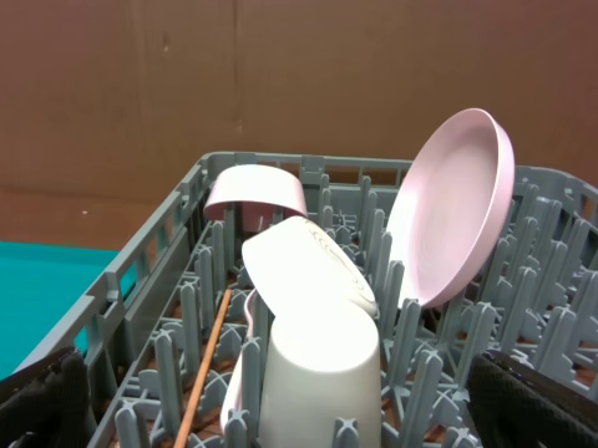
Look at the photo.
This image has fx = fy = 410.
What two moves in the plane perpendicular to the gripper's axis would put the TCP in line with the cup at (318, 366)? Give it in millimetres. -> 19mm right; 73mm down
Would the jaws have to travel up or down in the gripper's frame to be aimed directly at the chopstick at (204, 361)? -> down
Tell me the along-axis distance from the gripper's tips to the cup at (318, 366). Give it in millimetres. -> 76mm
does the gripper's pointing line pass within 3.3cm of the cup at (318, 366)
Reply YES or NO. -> NO
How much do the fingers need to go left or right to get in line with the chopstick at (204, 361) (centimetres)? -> 5.7cm left
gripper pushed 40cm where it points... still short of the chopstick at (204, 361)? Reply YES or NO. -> NO
